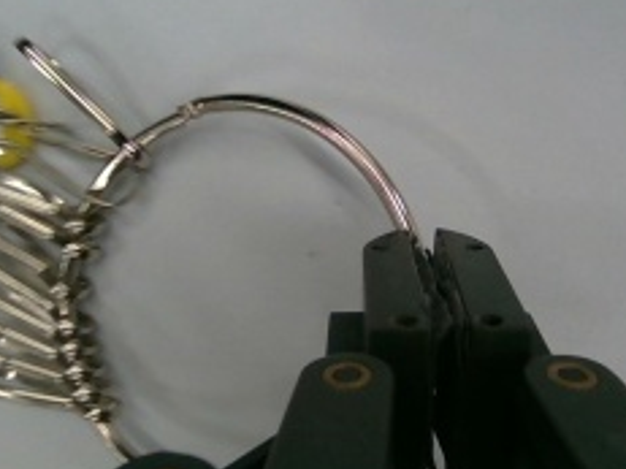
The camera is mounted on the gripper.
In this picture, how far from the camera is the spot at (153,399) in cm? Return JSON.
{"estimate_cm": 14.9}
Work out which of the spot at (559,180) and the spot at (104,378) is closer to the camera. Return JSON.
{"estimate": "spot at (559,180)"}
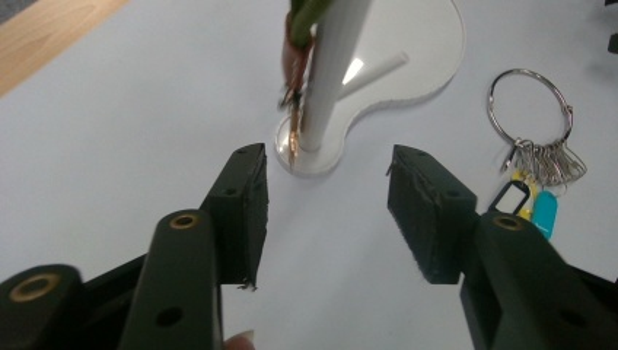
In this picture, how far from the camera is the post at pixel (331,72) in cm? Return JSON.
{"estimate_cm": 15.6}
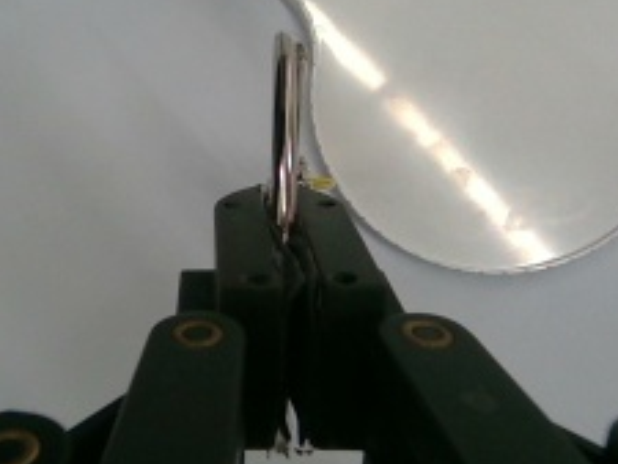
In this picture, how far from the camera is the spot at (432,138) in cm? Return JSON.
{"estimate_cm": 29.0}
